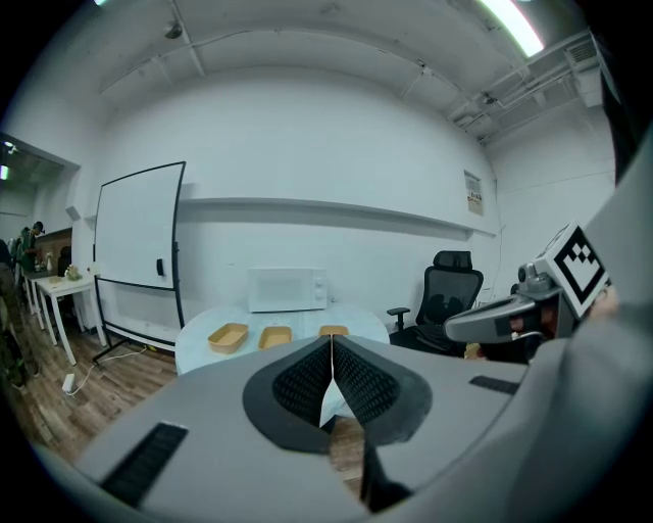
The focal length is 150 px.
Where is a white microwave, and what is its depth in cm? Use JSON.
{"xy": [272, 289], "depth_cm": 81.3}
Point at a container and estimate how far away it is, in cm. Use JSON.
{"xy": [230, 336], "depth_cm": 52.9}
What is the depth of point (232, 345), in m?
0.439
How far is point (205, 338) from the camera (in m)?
0.488
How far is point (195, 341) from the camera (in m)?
0.452
